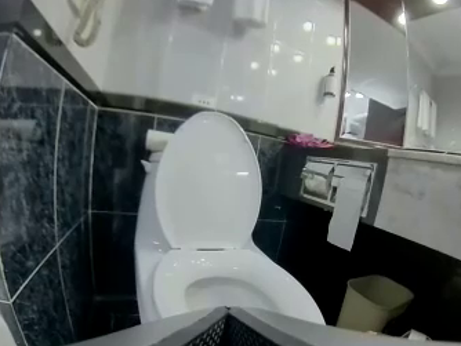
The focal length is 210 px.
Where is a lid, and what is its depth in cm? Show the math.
Location: (209, 189)
Opposite edges: (156, 180), (260, 180)
Apparent size = 260 - 156 = 104 px
True size ≈ 34.3 cm
Distance = focal length · true size / apparent size = 210 · 34.3 / 104 = 69.3 cm
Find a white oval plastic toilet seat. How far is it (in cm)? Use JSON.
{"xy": [239, 277], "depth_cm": 57.2}
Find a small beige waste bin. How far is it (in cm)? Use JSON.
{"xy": [384, 297], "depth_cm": 74.5}
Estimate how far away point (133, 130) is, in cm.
74.2
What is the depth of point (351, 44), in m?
0.949
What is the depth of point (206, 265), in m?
0.565
